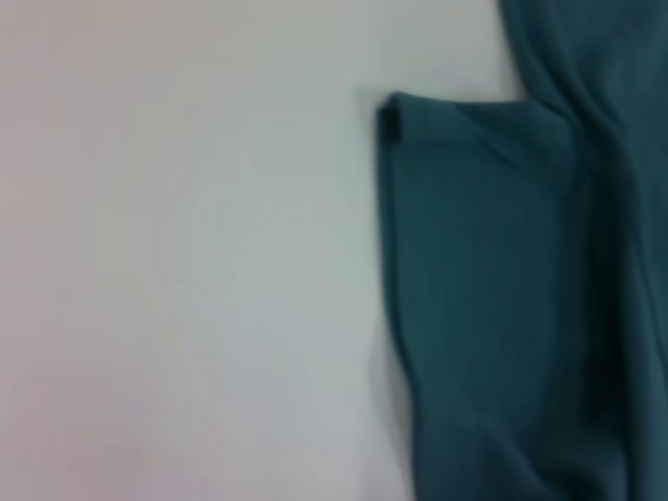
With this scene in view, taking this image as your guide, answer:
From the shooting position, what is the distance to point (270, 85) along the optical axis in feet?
0.747

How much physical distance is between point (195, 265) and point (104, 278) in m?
0.026

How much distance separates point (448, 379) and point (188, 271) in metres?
0.092

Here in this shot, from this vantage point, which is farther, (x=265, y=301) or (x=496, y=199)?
(x=496, y=199)

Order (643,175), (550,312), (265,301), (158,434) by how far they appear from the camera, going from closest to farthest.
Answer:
(158,434) < (265,301) < (550,312) < (643,175)

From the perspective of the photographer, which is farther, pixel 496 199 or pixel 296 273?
pixel 496 199

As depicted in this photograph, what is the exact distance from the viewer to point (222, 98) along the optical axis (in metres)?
0.219

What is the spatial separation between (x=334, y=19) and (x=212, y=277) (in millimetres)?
118

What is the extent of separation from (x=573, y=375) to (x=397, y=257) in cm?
7.7

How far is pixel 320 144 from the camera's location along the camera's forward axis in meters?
0.227

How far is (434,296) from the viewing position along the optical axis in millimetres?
220

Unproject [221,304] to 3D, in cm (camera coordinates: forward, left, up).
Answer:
(19.4, 3.2, -1.5)

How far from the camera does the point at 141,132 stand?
20.4 centimetres

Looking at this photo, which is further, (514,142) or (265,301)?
(514,142)

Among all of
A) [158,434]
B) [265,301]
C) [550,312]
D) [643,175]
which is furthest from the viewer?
[643,175]

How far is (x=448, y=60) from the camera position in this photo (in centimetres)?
26.3

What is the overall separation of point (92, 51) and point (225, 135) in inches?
1.94

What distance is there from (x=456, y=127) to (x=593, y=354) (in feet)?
0.323

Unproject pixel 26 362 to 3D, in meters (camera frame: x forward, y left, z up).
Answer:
(0.170, 0.080, -0.029)

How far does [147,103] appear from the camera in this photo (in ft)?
0.683

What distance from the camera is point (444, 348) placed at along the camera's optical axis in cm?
21.5

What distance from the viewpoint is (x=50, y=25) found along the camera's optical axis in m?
0.205

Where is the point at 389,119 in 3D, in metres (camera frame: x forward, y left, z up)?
(0.241, -0.024, 0.051)
